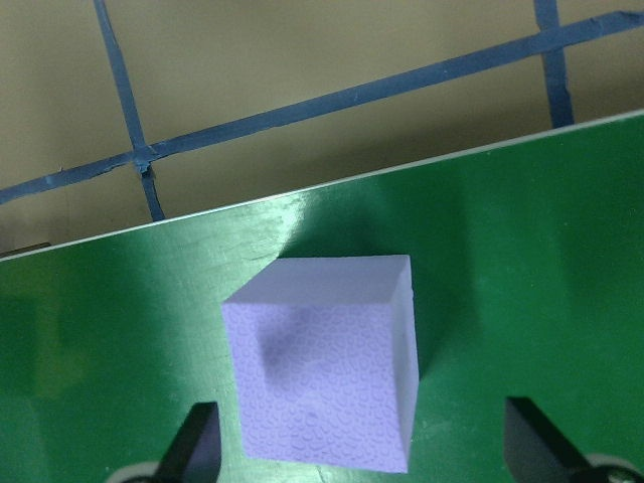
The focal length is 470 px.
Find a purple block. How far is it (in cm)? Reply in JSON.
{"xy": [320, 327], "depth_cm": 15.7}
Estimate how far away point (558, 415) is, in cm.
19.3
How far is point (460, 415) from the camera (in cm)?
20.4
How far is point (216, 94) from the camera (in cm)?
27.8
